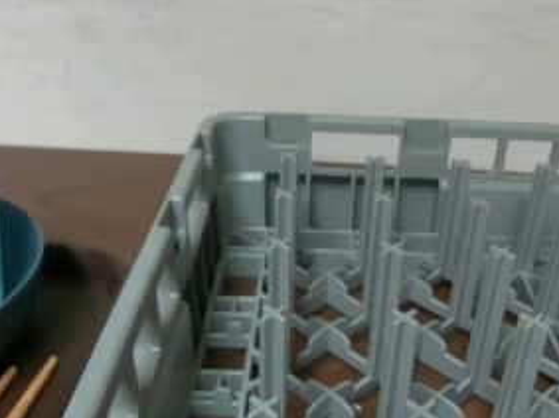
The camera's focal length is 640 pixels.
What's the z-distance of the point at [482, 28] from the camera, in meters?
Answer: 0.554
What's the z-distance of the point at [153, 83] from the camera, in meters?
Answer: 0.610
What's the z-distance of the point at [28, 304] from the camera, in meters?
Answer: 0.358
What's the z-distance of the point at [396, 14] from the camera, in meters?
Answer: 0.557
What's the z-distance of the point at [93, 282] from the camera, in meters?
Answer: 0.430
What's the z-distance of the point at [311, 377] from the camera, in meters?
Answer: 0.340
